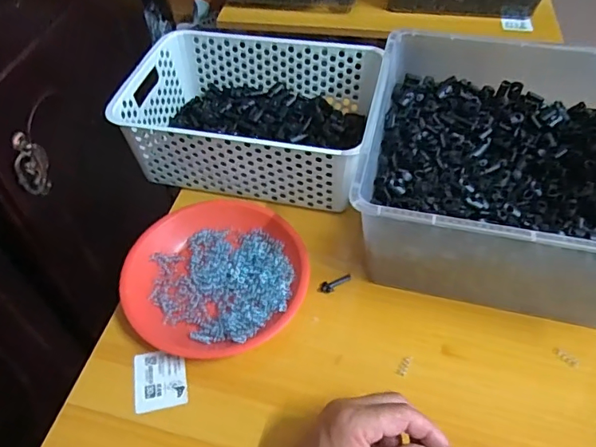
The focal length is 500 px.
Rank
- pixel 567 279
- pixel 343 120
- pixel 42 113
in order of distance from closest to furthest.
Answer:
1. pixel 567 279
2. pixel 42 113
3. pixel 343 120

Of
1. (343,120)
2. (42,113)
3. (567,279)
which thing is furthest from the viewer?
(343,120)

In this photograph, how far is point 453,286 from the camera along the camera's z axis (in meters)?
0.507

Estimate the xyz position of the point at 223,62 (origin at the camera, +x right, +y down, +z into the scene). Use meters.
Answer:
(-0.104, -0.226, 0.694)

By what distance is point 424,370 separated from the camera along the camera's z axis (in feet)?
1.569

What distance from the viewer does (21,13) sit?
50.8cm

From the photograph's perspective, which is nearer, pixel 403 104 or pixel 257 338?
pixel 257 338

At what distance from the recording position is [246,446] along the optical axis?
0.440 meters

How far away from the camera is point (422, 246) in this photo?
1.547ft

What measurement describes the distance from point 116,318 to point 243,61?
15.16 inches

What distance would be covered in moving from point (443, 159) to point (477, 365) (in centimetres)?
23.3

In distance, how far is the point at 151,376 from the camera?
0.476 meters

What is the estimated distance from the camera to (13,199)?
0.582m

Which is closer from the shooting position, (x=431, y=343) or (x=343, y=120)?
(x=431, y=343)

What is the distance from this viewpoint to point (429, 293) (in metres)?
0.525

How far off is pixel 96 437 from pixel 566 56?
2.096 feet

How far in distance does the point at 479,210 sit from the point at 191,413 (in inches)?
14.04

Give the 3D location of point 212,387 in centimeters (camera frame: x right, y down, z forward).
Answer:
(-8.2, 15.7, 47.2)

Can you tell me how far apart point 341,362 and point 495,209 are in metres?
0.231

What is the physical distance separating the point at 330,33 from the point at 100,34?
46.1cm

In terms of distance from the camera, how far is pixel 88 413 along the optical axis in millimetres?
449

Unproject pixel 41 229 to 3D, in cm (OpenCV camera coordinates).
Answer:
(-33.3, 0.8, 63.0)

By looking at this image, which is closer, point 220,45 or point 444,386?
point 444,386
